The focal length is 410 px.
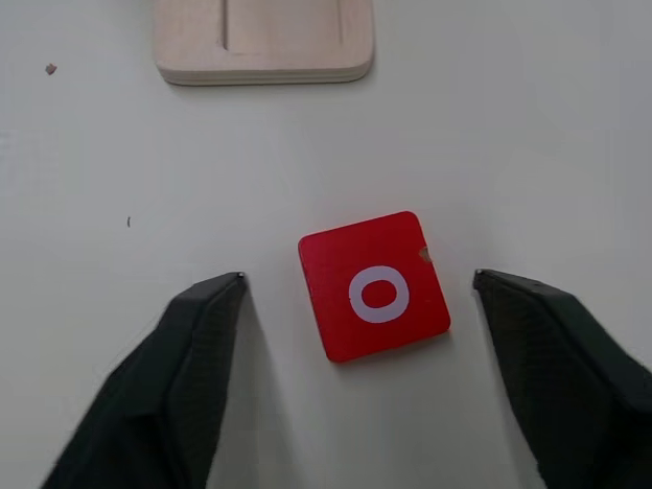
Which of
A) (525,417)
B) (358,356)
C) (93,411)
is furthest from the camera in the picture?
(358,356)

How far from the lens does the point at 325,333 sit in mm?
101

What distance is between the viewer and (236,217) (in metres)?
0.12

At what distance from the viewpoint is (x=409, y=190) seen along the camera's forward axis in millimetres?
120

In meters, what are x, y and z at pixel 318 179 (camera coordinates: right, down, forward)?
(-0.002, -0.019, 0.120)

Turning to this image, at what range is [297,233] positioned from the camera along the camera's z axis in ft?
0.38

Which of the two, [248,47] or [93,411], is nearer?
[93,411]

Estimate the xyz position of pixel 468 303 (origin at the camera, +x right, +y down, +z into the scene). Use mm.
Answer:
(39, 16, 114)

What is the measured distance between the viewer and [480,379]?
10.8 cm

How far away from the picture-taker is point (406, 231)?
10.9cm

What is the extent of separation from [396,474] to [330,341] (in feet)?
0.12

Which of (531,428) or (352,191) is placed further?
(352,191)

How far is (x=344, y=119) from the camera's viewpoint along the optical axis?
0.13 metres

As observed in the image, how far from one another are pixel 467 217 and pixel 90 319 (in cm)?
10.9

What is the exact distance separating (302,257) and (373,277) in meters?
0.02

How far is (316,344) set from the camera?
110 mm

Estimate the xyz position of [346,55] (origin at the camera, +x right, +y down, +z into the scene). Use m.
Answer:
(0.006, -0.059, 0.128)

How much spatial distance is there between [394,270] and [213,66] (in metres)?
0.08

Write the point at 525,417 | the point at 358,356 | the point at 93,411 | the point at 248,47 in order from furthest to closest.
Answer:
the point at 248,47 > the point at 358,356 > the point at 525,417 > the point at 93,411

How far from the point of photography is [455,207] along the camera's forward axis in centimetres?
12.0

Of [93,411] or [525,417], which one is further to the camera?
[525,417]

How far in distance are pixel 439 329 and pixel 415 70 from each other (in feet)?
0.27
